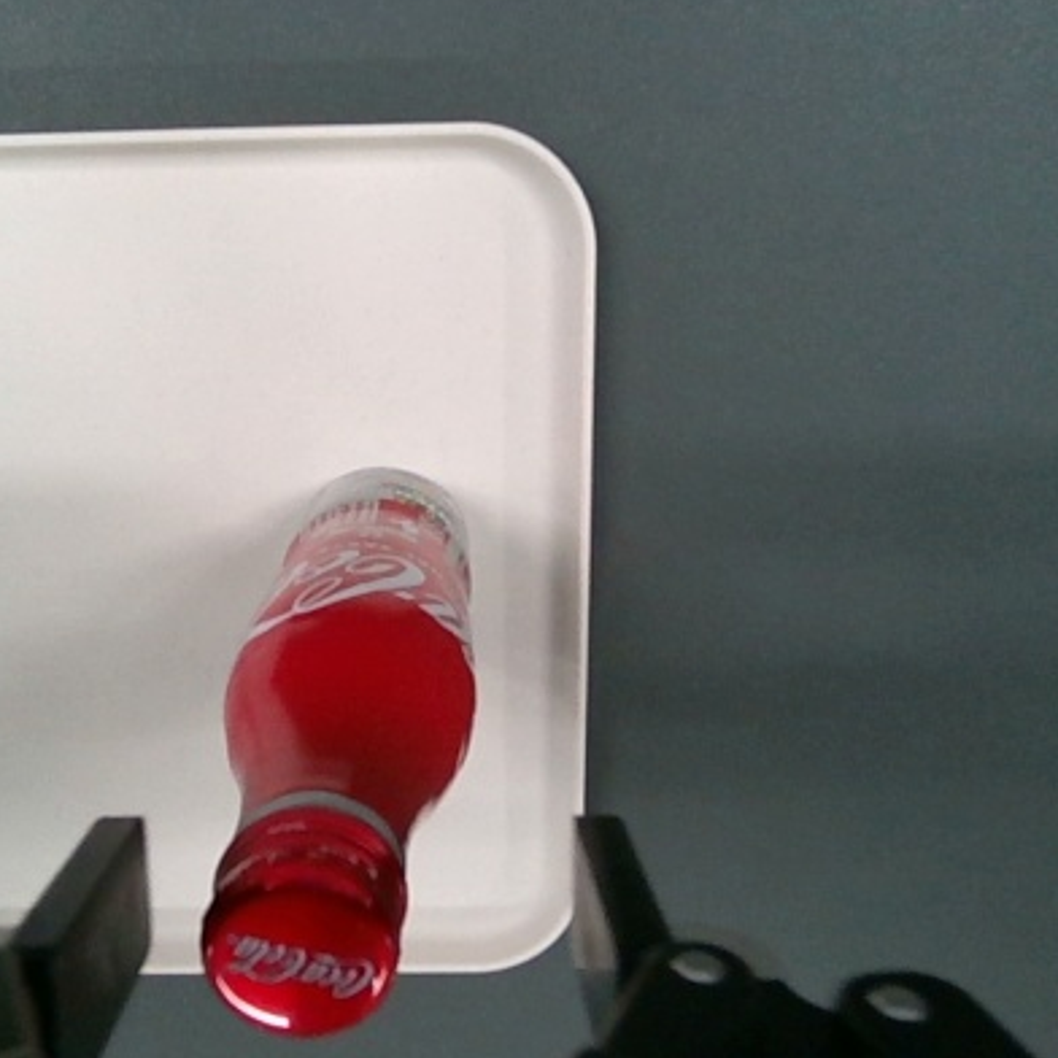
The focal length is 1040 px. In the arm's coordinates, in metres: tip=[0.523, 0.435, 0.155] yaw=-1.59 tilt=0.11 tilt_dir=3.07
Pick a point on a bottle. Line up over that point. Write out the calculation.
Bottle: at (349, 692)
Where the gripper would land: (346, 860)
Offset right in the image ≈ -0.001 m
Offset up in the image ≈ 0.011 m
Image right, in the arm's axes = (cos(yaw), sin(yaw)) = (cos(-1.59), sin(-1.59)) = (-0.019, -1.000)
Image up, in the arm's axes = (-sin(yaw), cos(yaw)) = (1.000, -0.019)
Move = offset right · image right + offset up · image up = -0.001 · (-0.019, -1.000) + 0.011 · (1.000, -0.019) = (0.011, 0.001) m
Goal = tip + move = (0.523, 0.435) + (0.011, 0.001) = (0.534, 0.436) m
Distance to move = √(0.011² + 0.001²) = 0.011 m
Lined up already (within 0.02 m)? 0.011 < 0.02, so yes
